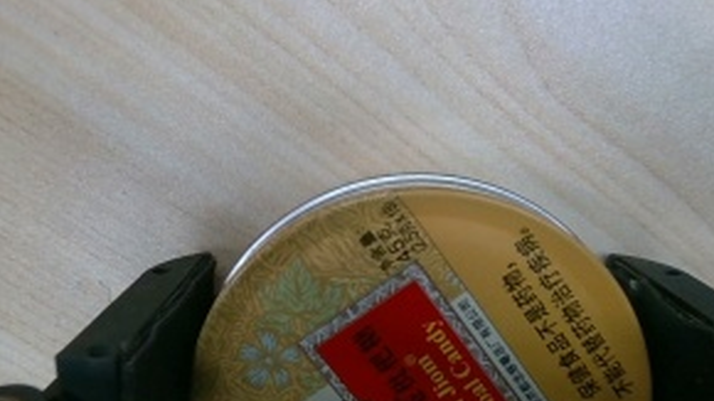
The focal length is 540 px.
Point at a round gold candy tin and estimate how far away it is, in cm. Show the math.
Pixel: (422, 375)
Endpoints: (198, 360), (646, 360)
Span in pixels = 646 - 198 = 448 px
Physical span ≈ 6.0 cm
Depth = focal length · physical span / span in pixels = 540 · 6.0 / 448 = 7.2 cm
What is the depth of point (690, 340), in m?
0.07
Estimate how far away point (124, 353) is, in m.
0.06
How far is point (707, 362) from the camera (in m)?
0.07
